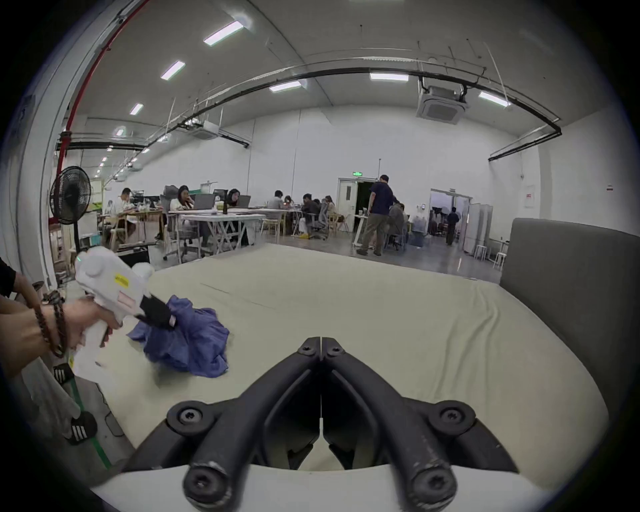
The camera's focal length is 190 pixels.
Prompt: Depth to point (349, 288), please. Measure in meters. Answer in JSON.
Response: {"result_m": 0.84}

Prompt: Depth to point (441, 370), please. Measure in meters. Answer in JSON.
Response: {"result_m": 0.35}

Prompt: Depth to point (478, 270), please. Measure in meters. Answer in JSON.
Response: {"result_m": 3.58}

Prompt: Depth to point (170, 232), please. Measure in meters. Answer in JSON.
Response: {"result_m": 2.19}

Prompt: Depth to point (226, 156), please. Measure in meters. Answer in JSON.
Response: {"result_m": 8.43}

